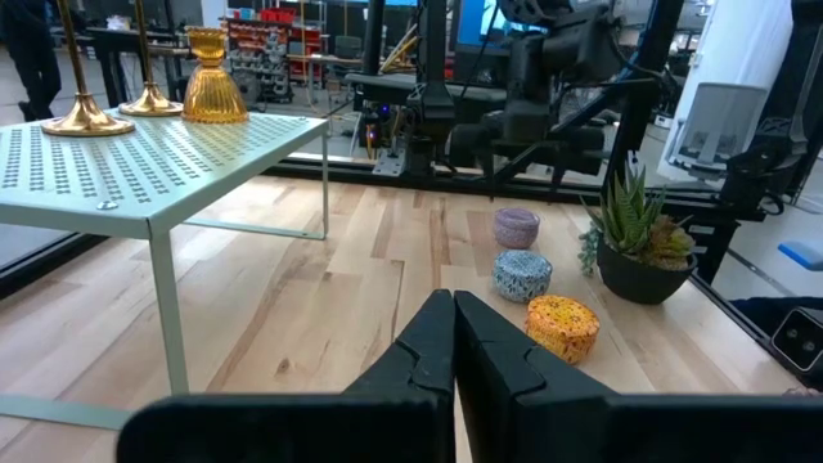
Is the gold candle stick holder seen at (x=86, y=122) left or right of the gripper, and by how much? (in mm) That's 309 mm to the left.
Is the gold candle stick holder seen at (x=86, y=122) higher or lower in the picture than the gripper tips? In the picture, the gold candle stick holder seen at (x=86, y=122) appears higher than the gripper tips.
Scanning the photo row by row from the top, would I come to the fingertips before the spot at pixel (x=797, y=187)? No.
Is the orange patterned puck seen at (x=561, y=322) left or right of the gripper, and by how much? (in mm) That's 117 mm to the right.
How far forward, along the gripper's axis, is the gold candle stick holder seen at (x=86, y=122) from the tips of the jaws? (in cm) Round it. Around 29 cm forward.
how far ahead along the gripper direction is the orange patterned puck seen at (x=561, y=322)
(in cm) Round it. 22 cm or so.
